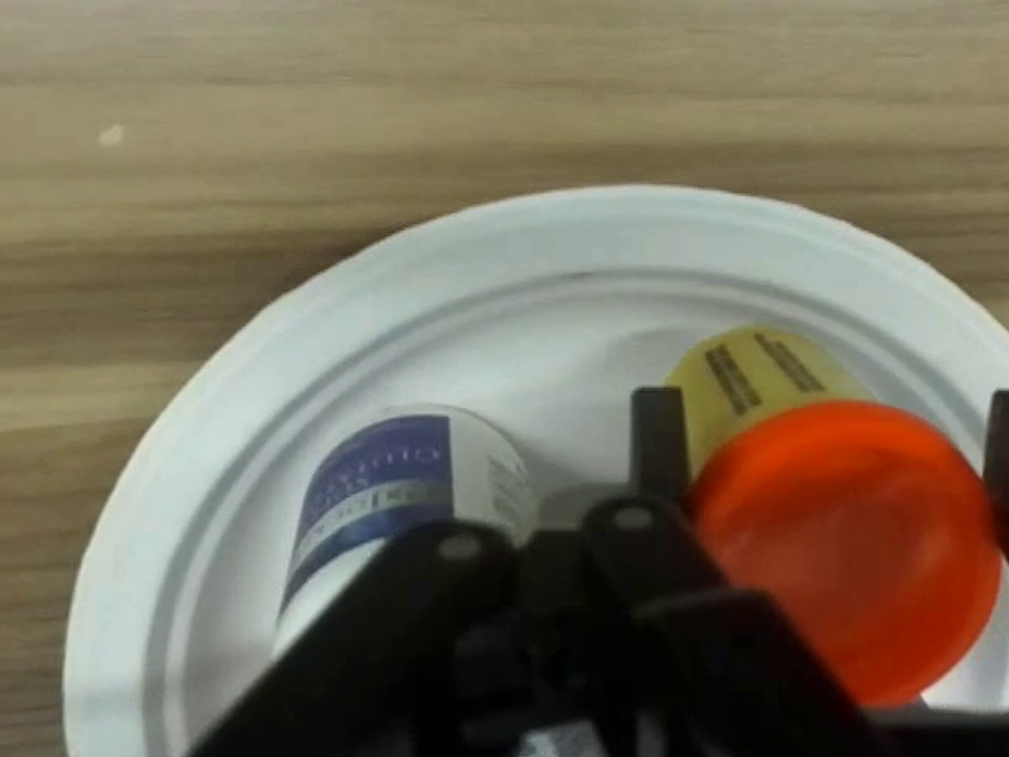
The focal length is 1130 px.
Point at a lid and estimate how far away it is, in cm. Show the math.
Position in the image: (856, 560)
Endpoints: (755, 426), (974, 640)
Size in the image = √((974 - 755)² + (640 - 426)²) = 306 px
True size ≈ 4.6 cm
Distance = focal length · true size / size in the image = 1130 · 4.6 / 306 = 17.0 cm
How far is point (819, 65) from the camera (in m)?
0.23
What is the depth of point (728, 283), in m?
0.21
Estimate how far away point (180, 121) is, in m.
0.21
